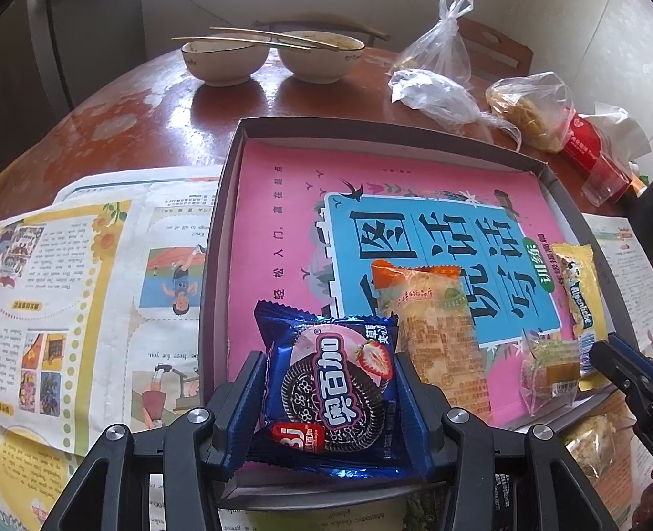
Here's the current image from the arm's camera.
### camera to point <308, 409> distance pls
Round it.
About 10 cm.

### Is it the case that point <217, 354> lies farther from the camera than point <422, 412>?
Yep.

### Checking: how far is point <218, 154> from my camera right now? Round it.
About 23 cm.

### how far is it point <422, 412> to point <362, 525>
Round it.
About 8 cm.

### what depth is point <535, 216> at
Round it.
About 22 cm.

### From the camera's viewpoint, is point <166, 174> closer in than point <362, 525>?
Nope.

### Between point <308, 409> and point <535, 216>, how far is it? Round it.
About 26 cm.

